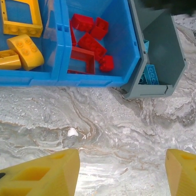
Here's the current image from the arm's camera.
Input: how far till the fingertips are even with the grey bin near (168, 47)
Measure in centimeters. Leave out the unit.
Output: 40.3
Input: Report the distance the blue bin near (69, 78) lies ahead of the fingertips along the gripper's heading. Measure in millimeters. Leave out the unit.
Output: 212
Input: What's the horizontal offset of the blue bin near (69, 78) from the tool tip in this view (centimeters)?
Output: 9.7 left
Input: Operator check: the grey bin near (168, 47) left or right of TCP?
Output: right
